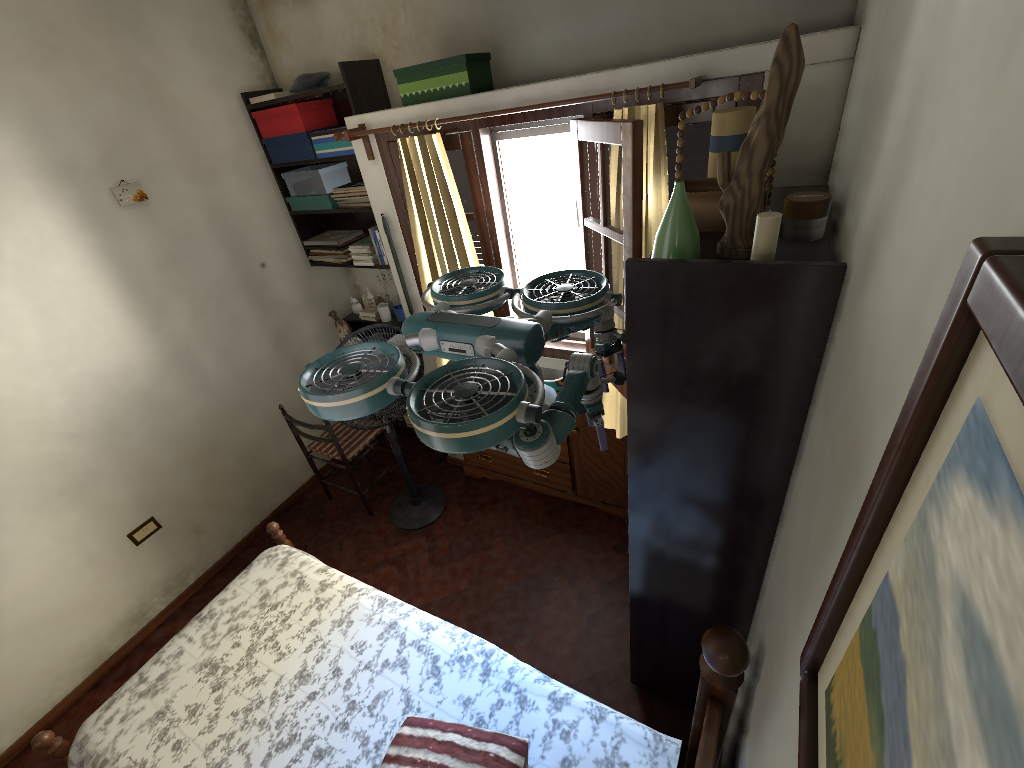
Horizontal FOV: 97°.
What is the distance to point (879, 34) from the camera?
0.791m

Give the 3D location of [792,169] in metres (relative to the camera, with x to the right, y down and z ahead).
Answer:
(0.818, -0.626, 1.314)

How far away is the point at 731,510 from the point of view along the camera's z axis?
106.5 centimetres

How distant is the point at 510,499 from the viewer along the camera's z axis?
269.5cm

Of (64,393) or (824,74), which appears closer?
(824,74)

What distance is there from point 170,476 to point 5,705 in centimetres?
103.5

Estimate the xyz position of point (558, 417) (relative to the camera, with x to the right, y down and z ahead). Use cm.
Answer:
(9.3, 6.7, 89.8)

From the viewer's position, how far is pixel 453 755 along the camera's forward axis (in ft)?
3.550

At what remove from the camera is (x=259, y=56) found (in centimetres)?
236.6

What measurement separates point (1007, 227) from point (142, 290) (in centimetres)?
271.4

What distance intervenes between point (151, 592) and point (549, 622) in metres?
2.030

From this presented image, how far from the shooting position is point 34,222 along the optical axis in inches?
68.63

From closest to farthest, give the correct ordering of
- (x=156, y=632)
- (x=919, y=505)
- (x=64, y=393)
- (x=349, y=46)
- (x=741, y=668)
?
1. (x=919, y=505)
2. (x=741, y=668)
3. (x=64, y=393)
4. (x=349, y=46)
5. (x=156, y=632)

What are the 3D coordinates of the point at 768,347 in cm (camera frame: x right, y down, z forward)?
(46.3, -6.6, 81.4)

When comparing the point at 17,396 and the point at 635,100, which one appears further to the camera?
the point at 17,396

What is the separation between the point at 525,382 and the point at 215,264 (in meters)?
2.222

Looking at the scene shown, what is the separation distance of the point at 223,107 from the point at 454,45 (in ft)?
4.084

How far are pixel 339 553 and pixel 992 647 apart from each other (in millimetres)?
2794

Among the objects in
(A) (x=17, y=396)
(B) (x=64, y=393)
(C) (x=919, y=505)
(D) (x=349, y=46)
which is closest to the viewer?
(C) (x=919, y=505)

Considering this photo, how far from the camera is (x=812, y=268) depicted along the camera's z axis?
2.339ft

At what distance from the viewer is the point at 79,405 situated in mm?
1943

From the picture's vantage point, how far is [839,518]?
1.569 feet
